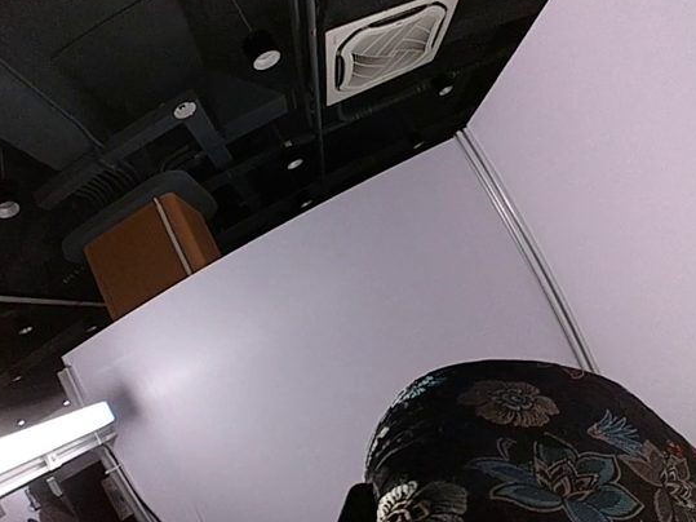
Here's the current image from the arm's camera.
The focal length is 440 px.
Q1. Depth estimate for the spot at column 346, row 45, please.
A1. Approximately 244.5 cm

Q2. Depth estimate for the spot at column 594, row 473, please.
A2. Approximately 8.1 cm

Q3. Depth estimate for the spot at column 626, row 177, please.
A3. Approximately 53.1 cm

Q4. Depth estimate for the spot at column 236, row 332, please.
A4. Approximately 87.7 cm

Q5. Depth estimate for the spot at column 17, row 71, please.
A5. Approximately 168.8 cm

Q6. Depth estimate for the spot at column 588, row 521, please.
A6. Approximately 7.1 cm

